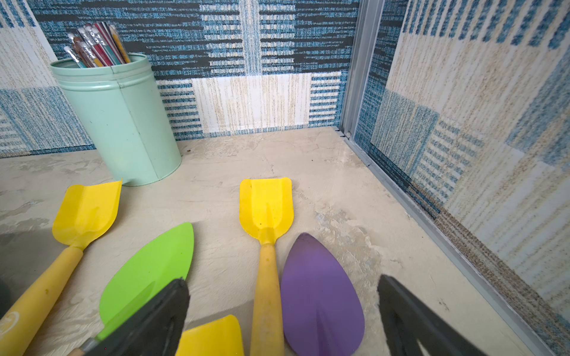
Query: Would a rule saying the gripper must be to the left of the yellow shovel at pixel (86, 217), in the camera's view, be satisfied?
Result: no
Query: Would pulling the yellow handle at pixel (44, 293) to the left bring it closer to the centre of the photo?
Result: no
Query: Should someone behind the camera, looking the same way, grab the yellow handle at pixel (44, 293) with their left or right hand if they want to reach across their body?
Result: right
